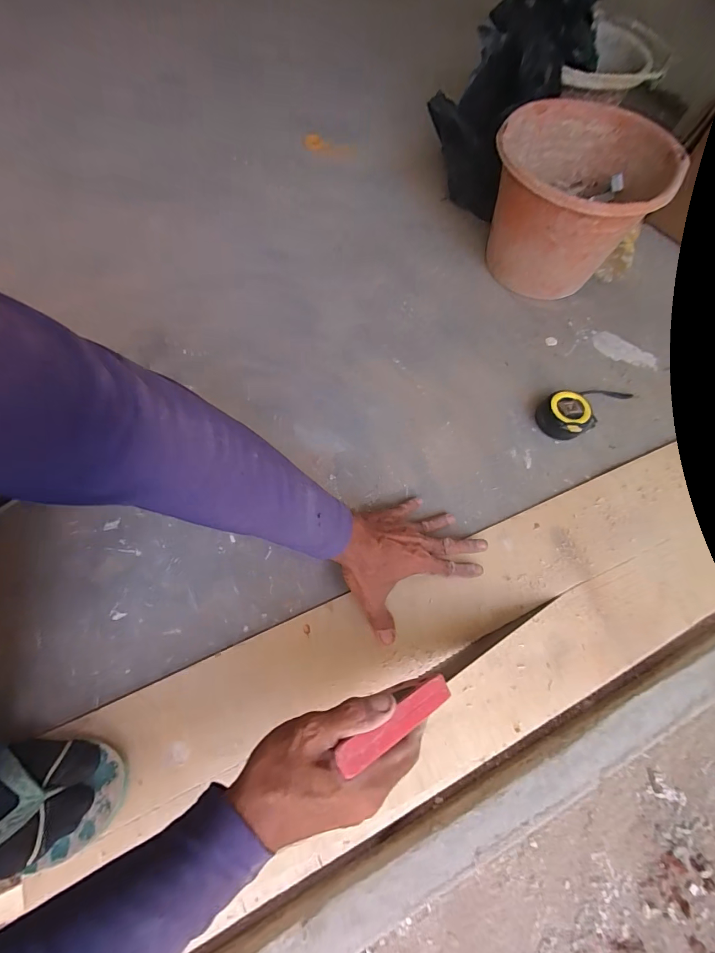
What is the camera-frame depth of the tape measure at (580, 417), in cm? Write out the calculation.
Opposite edges: (549, 438), (630, 393)
True size across the view ≈ 14.0 cm
Size in the image = √((630 - 549)² + (438 - 393)²) = 93 px
Focal length ≈ 400 px
Distance = focal length × true size / size in the image = 400 × 14.0 / 93 = 60.2 cm
